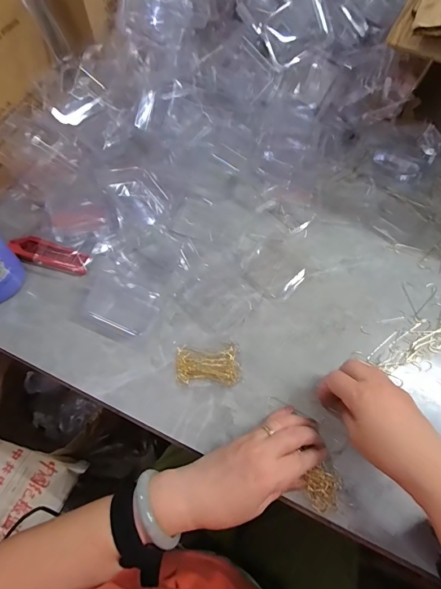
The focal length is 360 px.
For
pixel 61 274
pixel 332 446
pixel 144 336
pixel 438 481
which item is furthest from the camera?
pixel 61 274

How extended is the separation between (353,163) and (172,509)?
0.536 meters

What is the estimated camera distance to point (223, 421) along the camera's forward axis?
0.389 metres

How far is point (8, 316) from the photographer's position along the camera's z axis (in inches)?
17.67

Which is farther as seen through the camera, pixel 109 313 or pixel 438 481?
pixel 109 313

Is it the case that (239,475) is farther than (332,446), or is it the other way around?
(332,446)

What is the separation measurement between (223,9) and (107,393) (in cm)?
56.3

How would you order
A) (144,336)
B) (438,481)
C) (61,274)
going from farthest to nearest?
(61,274) → (144,336) → (438,481)

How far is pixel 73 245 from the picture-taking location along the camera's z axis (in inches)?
18.84

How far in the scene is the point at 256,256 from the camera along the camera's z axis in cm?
48.8

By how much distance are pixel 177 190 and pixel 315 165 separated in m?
0.210

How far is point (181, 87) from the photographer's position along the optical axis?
1.660 feet

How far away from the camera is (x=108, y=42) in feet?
1.697

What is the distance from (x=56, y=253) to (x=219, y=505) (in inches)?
14.10

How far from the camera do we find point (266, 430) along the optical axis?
352 millimetres

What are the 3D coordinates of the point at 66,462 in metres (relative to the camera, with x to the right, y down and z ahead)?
(-0.267, 0.292, 0.622)

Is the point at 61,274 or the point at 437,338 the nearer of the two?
the point at 437,338

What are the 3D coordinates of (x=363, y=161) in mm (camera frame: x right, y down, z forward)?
(228, -212, 576)

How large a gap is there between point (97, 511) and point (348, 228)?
0.452m

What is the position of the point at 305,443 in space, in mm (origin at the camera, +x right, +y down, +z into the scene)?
(82, 145, 347)

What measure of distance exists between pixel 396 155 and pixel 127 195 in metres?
0.425

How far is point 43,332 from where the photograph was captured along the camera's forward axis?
1.433 feet

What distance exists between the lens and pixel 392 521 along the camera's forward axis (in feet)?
1.122
